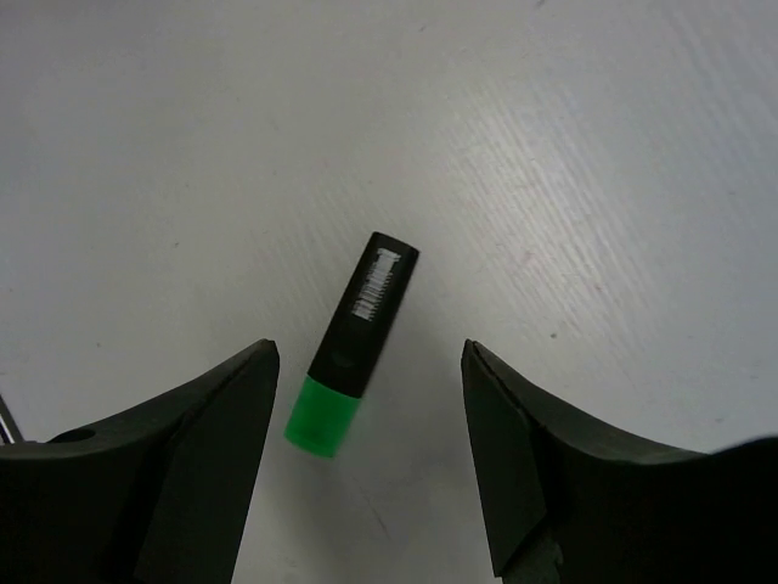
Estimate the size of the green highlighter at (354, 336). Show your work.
Physical size: about 10.5 cm
Opposite edges: (308, 450), (394, 239)
Apparent size = sqrt((394 - 308)^2 + (450 - 239)^2) = 228 px
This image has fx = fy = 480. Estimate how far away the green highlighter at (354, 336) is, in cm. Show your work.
Depth = focal length * physical size / apparent size = 480 * 10.5 / 228 = 22.1 cm
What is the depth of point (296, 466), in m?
0.235
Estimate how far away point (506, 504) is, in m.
0.098
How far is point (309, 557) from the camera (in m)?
0.236
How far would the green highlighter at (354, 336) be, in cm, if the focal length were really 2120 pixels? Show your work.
Depth = focal length * physical size / apparent size = 2120 * 10.5 / 228 = 97.6 cm
